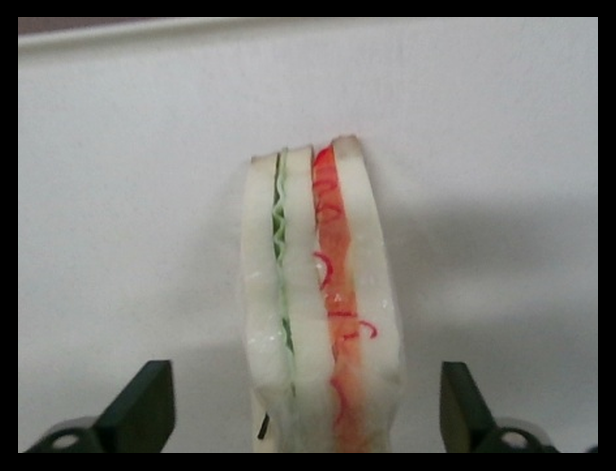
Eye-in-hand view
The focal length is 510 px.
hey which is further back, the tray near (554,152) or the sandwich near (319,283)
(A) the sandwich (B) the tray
B
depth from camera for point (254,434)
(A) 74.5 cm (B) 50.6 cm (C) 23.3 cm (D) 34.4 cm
C
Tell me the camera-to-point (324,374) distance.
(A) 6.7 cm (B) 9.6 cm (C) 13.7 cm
C
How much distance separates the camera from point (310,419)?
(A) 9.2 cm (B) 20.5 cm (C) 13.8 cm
C
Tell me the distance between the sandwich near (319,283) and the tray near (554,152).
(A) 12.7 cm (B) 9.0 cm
A
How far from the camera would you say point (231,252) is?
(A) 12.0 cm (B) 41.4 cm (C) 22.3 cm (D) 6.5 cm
C
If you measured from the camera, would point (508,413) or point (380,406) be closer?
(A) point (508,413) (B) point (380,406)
B
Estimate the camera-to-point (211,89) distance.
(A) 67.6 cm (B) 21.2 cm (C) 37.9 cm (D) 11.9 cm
B
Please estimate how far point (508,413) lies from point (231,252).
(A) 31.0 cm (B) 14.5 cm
B
